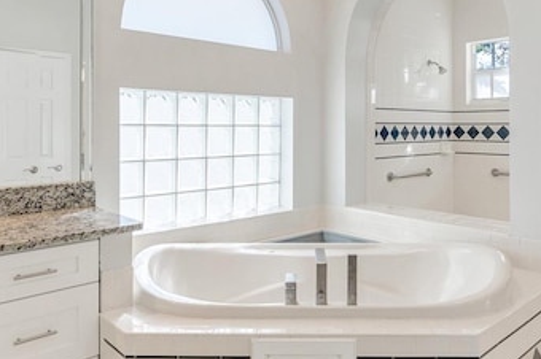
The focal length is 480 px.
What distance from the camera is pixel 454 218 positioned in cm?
269

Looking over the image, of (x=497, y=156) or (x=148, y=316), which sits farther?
(x=497, y=156)

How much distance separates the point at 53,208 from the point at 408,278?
1700mm

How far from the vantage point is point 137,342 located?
1.72 metres

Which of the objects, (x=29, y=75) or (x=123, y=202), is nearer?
(x=29, y=75)

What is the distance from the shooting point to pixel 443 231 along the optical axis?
2.58 metres

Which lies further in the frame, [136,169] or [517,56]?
[136,169]

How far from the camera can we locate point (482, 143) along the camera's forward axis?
3.96m

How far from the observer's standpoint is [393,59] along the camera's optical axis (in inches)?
140

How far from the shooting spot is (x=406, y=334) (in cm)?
162

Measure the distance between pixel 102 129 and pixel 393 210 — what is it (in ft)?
5.75

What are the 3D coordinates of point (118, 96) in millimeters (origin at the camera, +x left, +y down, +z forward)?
(723, -413, 2350)

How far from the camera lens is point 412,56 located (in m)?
3.73

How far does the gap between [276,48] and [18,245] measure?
1946mm

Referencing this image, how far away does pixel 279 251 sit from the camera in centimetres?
248

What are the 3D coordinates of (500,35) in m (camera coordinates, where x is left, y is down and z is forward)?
(-1.96, -1.22, 3.77)

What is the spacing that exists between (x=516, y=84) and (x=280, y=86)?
4.59 ft

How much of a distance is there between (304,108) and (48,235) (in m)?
1.83

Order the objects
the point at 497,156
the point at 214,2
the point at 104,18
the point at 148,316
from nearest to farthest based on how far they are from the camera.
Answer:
1. the point at 148,316
2. the point at 104,18
3. the point at 214,2
4. the point at 497,156

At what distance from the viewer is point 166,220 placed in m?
2.76

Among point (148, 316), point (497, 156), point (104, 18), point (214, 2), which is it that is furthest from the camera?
point (497, 156)

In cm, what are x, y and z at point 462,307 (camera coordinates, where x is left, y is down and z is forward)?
(-70, 45, 173)

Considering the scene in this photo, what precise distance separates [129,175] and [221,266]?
0.69 metres
